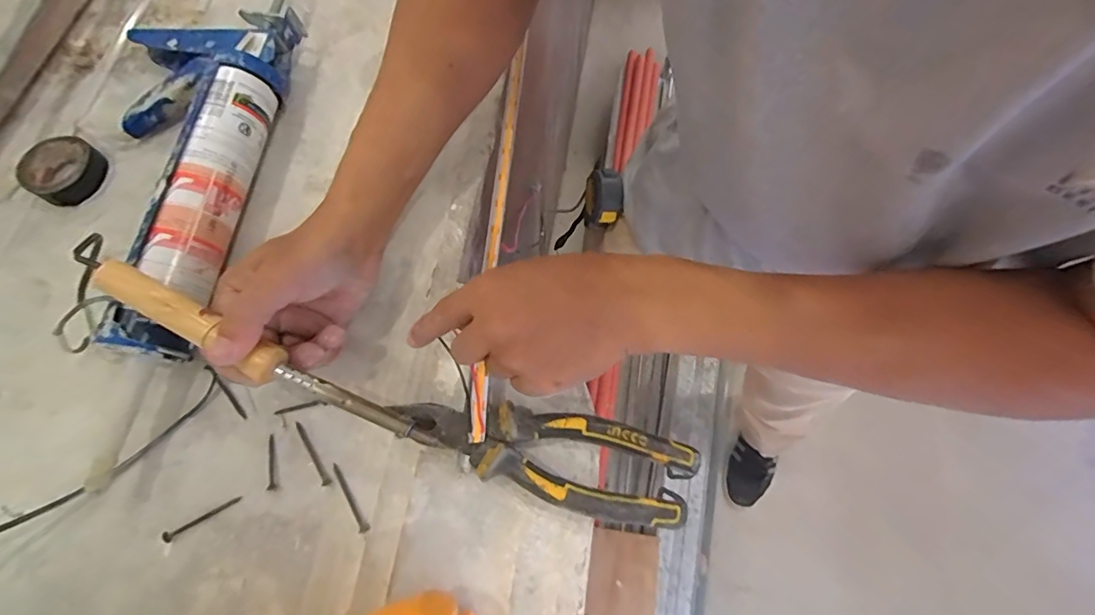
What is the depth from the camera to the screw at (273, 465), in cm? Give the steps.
Opposite edges: (274, 435), (272, 491)
True span across the view ≈ 3.7 cm
Span in pixels = √((274 − 272)² + (491 − 435)²) = 56 px
Focal length ≈ 480 px
Depth = focal length × true span ÷ span in pixels = 480 × 3.7 ÷ 56 = 31.7 cm
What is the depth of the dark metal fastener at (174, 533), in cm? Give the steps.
Opposite edges: (163, 542), (241, 495)
True span across the view ≈ 5.9 cm
Span in pixels = √((241 − 163)² + (542 − 495)²) = 91 px
Depth = focal length × true span ÷ span in pixels = 480 × 5.9 ÷ 91 = 31.1 cm
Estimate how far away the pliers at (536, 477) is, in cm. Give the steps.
Opposite edges: (389, 408), (684, 503)
True span across the view ≈ 20.2 cm
Span in pixels = √((684 − 389)² + (503 − 408)²) = 310 px
Depth = focal length × true span ÷ span in pixels = 480 × 20.2 ÷ 310 = 31.3 cm
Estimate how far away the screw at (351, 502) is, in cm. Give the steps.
Opposite edges: (335, 463), (366, 532)
True span across the view ≈ 4.9 cm
Span in pixels = √((366 − 335)² + (532 − 463)²) = 76 px
Depth = focal length × true span ÷ span in pixels = 480 × 4.9 ÷ 76 = 30.9 cm
